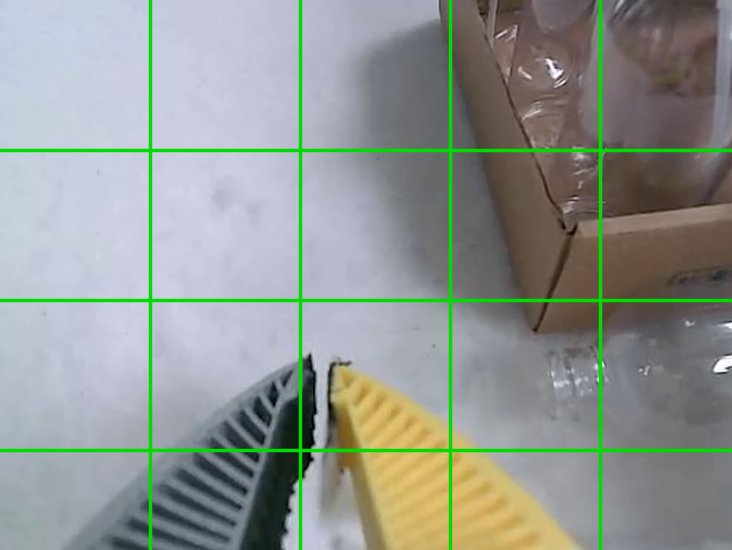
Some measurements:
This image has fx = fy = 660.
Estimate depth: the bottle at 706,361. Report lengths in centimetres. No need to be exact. 19 cm
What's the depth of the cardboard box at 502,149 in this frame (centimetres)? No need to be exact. 20 cm
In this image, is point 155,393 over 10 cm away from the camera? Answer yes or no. yes
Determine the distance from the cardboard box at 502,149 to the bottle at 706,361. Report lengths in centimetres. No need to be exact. 8 cm
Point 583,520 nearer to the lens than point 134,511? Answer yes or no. no
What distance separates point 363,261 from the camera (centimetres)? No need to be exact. 21 cm
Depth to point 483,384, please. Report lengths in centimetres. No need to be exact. 19 cm
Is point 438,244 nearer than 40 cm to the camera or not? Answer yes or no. yes
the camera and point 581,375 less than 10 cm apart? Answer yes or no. no
